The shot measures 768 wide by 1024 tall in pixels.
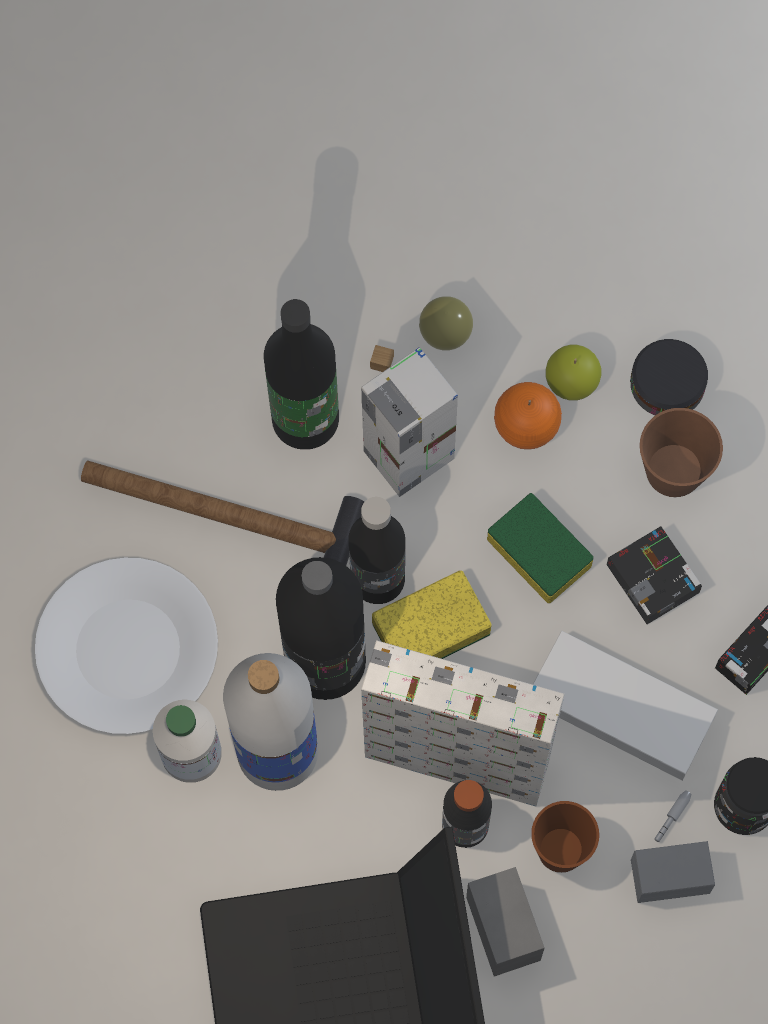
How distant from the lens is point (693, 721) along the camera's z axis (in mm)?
2800

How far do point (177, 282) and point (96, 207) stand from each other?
135mm

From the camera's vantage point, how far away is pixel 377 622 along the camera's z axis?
283.3 cm

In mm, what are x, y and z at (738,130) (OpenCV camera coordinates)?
(414, -446, 3062)

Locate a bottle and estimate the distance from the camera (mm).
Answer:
(301,380), 2752 mm

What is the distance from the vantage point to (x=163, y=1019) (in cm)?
273.4

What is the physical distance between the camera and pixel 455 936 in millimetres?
2580

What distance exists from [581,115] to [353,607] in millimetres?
764

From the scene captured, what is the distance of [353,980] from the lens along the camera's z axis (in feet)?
8.966

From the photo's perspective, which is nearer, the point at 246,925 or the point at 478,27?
the point at 246,925

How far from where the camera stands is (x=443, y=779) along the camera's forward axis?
9.223 feet

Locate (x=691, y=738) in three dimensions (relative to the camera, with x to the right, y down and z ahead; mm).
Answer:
(328, 242, 2794)

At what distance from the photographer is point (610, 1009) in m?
2.734

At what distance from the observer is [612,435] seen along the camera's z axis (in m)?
2.940

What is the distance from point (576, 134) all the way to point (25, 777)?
98.0 cm

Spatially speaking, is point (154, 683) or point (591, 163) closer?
point (154, 683)

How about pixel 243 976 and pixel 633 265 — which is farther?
pixel 633 265

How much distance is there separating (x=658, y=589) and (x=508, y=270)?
423mm
